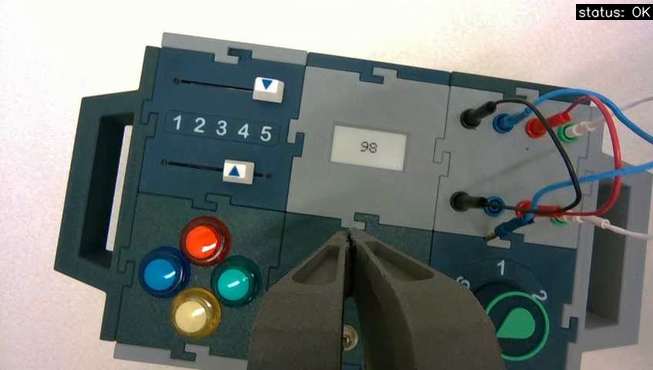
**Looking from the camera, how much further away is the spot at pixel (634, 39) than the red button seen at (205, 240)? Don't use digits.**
ten centimetres

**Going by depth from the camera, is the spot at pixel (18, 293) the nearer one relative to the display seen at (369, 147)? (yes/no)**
no

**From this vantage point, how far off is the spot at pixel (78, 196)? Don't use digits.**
twenty-two centimetres

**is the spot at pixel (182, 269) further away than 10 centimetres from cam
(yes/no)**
yes

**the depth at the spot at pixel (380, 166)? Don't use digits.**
twenty-two centimetres

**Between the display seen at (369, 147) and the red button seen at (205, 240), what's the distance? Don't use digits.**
twelve centimetres

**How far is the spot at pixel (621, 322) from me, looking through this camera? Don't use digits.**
twenty-two centimetres

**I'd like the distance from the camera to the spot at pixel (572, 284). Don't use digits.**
twenty-two centimetres

